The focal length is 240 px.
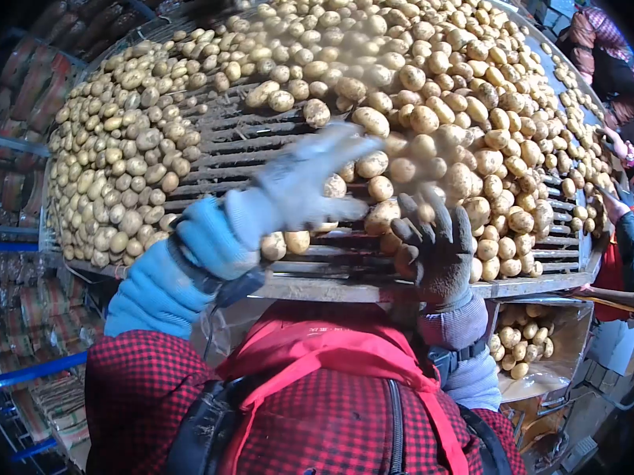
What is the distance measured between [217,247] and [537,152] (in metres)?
0.583

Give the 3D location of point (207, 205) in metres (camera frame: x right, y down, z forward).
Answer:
(-0.107, -0.031, 0.221)

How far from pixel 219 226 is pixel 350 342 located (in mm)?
190

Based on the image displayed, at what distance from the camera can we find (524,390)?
0.347 meters

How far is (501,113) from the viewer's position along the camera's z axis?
0.311m

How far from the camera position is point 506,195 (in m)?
0.370

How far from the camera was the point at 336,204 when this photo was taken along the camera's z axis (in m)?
0.260

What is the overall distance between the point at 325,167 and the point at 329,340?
7.34 inches

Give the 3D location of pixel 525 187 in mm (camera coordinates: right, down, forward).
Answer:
(414, -102, 343)

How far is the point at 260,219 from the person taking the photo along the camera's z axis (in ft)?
0.765

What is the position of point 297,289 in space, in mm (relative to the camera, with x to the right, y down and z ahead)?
(-31, 82, 379)

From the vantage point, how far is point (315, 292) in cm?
37.6

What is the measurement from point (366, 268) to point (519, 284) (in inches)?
12.49

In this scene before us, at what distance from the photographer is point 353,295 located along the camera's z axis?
36.9 centimetres

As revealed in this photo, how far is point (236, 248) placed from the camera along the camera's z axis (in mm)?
222

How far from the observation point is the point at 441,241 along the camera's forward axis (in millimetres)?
319

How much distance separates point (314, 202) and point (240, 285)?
13.0cm
